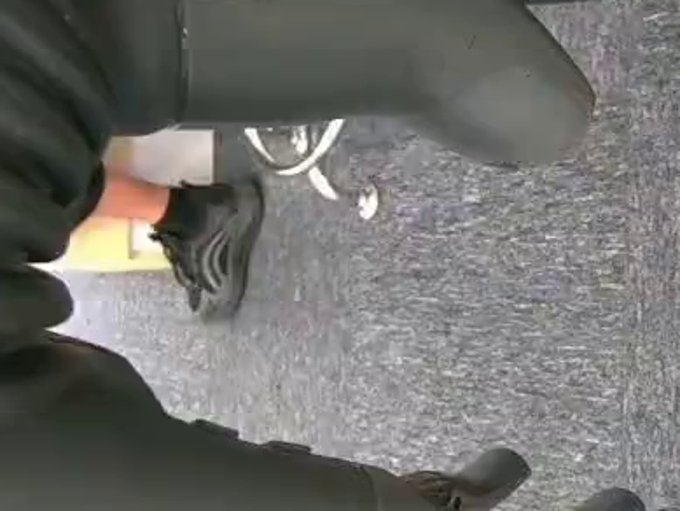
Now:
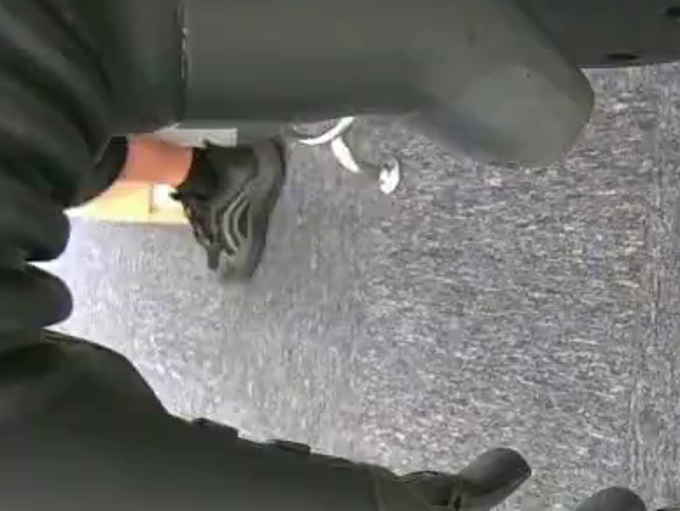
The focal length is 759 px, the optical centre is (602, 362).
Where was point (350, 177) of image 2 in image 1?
[329, 206]
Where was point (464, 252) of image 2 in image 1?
[446, 270]
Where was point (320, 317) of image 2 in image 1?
[307, 348]
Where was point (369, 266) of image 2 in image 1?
[353, 293]
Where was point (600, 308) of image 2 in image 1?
[586, 313]
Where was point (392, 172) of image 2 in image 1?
[370, 197]
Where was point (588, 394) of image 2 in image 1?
[580, 400]
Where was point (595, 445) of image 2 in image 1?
[591, 450]
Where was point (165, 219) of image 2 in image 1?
[145, 265]
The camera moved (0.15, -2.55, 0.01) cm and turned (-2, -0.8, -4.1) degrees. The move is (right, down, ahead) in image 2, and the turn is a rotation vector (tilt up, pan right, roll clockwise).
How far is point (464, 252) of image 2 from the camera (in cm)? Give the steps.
Match in image 1: (446, 270)
Lens distortion: small
With the camera's turn undone = (446, 270) rotated by (2, 0.8, 4.1) degrees = (464, 233)
Disparity in y = 233 − 252 = -19 px
Pixels from centre = 233 − 362 = -129 px
Depth = (focal length × move down − pixels from centre × move ahead) / disparity = (759 × (-2.55) − (-129) × 0.01) / (-19) = (-1935.45 − (-1.29)) / (-19) = -1934.16 / (-19) = 101.8 cm
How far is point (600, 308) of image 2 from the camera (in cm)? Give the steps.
Match in image 1: (586, 313)
Lens distortion: small
With the camera's turn undone = (586, 313) rotated by (2, 0.8, 4.1) degrees = (601, 286)
Disparity in y = 286 − 308 = -22 px
Pixels from centre = 286 − 362 = -76 px
Depth = (focal length × move down − pixels from centre × move ahead) / disparity = (759 × (-2.55) − (-76) × 0.01) / (-22) = (-1935.45 − (-0.76)) / (-22) = -1934.69 / (-22) = 87.9 cm
